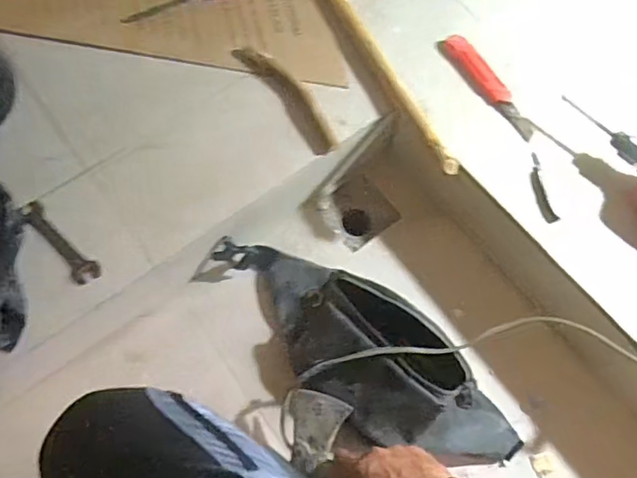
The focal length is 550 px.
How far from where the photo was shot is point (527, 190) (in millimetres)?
724

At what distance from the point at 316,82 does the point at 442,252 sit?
1.007 feet

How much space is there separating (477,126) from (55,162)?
1.857 ft

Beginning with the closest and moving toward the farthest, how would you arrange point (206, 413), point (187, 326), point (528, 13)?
point (206, 413) → point (187, 326) → point (528, 13)

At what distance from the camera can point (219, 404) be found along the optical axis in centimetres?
75.9

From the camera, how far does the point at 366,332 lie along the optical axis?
67.9 centimetres

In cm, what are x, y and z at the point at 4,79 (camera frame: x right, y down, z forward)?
(-43.4, -22.1, 75.8)

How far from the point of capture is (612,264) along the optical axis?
0.690 m

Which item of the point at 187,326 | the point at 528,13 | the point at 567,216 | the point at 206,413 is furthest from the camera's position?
the point at 528,13

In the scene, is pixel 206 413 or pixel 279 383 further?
pixel 279 383

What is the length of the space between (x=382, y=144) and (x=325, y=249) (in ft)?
0.588

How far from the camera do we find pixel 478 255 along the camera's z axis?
2.537ft

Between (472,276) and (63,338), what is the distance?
1.872 ft

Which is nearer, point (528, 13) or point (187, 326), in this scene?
point (187, 326)

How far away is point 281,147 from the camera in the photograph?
31.70 inches

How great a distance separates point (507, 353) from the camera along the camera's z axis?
75.1 cm

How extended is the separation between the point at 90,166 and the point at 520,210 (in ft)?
1.849

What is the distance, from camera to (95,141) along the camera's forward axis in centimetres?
74.1

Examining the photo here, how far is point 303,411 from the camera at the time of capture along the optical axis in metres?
0.678

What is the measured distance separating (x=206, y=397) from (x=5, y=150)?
42.2 cm

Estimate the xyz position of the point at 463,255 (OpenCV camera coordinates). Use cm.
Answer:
(20.7, 2.3, 78.6)

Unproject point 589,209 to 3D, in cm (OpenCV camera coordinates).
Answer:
(35.0, -3.8, 71.3)

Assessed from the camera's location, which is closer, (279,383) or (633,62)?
(279,383)
